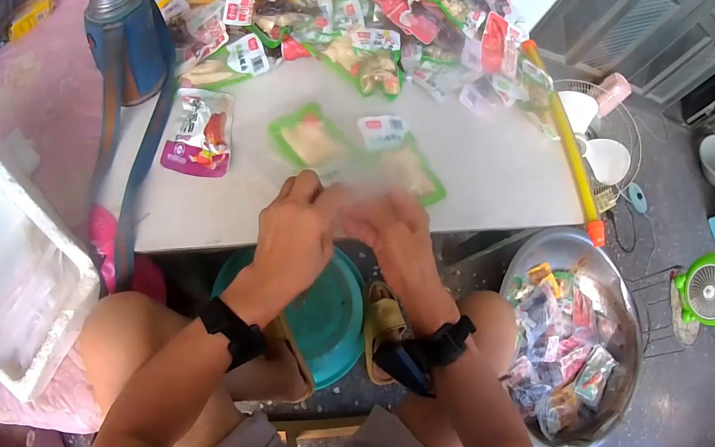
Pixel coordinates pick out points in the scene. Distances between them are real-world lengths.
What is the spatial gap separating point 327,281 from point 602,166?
0.893 m

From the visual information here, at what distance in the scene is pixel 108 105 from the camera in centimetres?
36.8

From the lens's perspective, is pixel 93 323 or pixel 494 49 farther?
pixel 494 49

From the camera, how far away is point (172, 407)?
266 mm

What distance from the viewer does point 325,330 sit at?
2.419 ft

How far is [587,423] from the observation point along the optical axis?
86.8 centimetres

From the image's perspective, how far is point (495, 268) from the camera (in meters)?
1.017

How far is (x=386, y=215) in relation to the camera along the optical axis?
1.295 ft

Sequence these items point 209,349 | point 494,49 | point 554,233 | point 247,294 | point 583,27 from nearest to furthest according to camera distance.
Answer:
point 209,349 → point 247,294 → point 494,49 → point 554,233 → point 583,27

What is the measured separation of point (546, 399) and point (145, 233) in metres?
1.062

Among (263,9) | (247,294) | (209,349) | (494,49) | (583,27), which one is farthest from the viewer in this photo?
(583,27)

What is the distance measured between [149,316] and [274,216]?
6.67 inches

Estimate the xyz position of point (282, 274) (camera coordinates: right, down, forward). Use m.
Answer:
(-0.067, 0.045, 0.322)

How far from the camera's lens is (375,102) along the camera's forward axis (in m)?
0.527

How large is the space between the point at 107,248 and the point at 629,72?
2141 mm

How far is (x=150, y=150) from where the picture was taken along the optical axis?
0.407m

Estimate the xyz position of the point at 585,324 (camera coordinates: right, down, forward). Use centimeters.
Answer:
(73.6, 31.8, 99.4)

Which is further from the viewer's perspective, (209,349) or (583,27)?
(583,27)

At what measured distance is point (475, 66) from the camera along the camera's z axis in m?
0.579

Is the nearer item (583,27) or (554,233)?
(554,233)

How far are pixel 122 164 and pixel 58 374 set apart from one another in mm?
287

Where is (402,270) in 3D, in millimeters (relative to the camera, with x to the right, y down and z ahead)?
(44, 45, 358)

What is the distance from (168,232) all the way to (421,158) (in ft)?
1.126
